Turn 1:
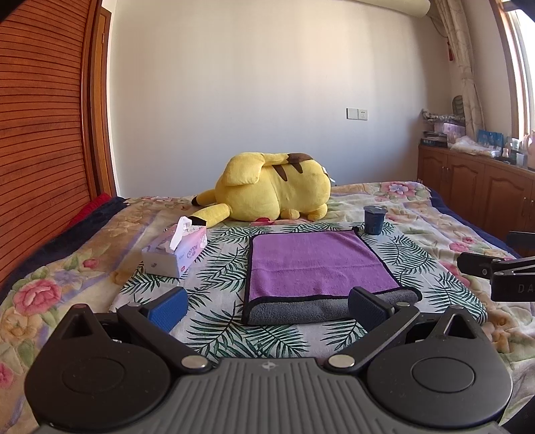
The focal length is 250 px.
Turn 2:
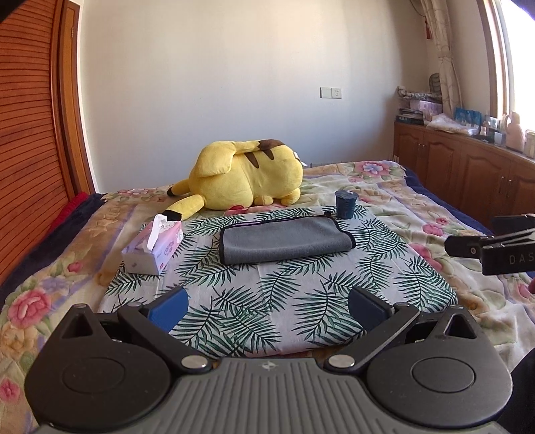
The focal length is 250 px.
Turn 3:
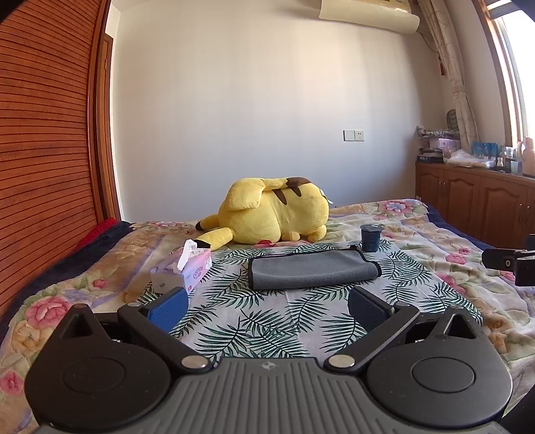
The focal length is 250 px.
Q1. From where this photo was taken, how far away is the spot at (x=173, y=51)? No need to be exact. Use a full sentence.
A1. Relative to the camera, the spot at (x=173, y=51) sits at a depth of 144 cm.

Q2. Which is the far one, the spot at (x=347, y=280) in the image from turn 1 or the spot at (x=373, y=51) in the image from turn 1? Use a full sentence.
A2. Of the spot at (x=347, y=280) in the image from turn 1 and the spot at (x=373, y=51) in the image from turn 1, the one farther from the camera is the spot at (x=373, y=51) in the image from turn 1.

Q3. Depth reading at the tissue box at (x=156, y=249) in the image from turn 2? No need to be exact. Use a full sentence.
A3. The range from the camera to the tissue box at (x=156, y=249) in the image from turn 2 is 45 cm.

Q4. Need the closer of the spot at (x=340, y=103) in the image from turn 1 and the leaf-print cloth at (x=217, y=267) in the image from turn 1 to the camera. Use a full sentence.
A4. Measured from the camera, the closer of the spot at (x=340, y=103) in the image from turn 1 and the leaf-print cloth at (x=217, y=267) in the image from turn 1 is the leaf-print cloth at (x=217, y=267) in the image from turn 1.

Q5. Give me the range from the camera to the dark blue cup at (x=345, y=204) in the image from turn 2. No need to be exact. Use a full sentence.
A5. The image puts the dark blue cup at (x=345, y=204) in the image from turn 2 at a depth of 64 cm.

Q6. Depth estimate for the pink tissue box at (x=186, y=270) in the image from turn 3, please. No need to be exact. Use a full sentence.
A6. The camera is separated from the pink tissue box at (x=186, y=270) in the image from turn 3 by 48 cm.

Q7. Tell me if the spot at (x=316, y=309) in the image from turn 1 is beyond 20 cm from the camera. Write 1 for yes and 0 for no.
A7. 1

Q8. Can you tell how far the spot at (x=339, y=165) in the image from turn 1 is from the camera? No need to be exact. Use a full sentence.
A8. Relative to the camera, the spot at (x=339, y=165) in the image from turn 1 sits at a depth of 176 cm.

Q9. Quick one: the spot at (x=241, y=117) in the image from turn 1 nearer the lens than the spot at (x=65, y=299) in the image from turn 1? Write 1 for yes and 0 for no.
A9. 0

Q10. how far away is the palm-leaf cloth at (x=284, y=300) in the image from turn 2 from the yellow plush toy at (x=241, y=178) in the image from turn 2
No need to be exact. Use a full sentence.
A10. A straight line from the yellow plush toy at (x=241, y=178) in the image from turn 2 to the palm-leaf cloth at (x=284, y=300) in the image from turn 2 would be 48 cm long.

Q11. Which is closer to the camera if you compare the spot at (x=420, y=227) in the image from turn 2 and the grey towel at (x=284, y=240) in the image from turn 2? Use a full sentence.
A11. Out of the spot at (x=420, y=227) in the image from turn 2 and the grey towel at (x=284, y=240) in the image from turn 2, closest to the camera is the grey towel at (x=284, y=240) in the image from turn 2.

